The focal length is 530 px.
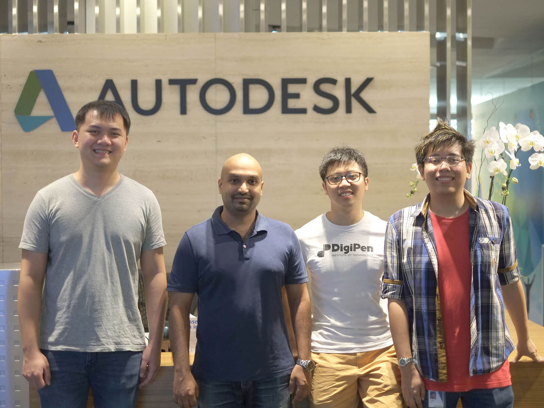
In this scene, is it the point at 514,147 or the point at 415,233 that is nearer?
the point at 415,233

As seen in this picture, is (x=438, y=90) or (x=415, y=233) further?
(x=438, y=90)

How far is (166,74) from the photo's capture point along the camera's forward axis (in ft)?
13.5

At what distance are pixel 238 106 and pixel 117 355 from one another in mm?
2496

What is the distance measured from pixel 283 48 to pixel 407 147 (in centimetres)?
125

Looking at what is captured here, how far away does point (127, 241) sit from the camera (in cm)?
212

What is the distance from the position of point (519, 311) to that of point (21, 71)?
3862 millimetres

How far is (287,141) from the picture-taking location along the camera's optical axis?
4145 mm

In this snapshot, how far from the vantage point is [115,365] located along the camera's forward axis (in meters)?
2.06

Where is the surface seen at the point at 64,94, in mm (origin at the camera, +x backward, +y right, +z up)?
(-4133, -1628, 864)

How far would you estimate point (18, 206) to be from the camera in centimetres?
414

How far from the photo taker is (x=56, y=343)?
204cm

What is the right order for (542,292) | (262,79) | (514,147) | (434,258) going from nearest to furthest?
1. (434,258)
2. (514,147)
3. (262,79)
4. (542,292)

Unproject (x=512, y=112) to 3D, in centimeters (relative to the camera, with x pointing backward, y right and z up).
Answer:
(-623, 285, 108)

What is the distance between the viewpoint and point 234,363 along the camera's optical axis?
2062mm

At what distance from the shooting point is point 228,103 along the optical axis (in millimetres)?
4121

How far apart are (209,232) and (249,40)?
2.39m

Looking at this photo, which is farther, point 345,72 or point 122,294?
point 345,72

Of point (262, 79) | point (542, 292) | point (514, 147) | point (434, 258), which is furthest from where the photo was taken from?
point (542, 292)

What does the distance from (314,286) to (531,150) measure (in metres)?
4.41

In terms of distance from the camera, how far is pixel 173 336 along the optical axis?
213cm

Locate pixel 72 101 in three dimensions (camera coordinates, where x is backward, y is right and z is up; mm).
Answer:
(-4125, -1564, 804)

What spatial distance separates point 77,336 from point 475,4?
16.9 ft
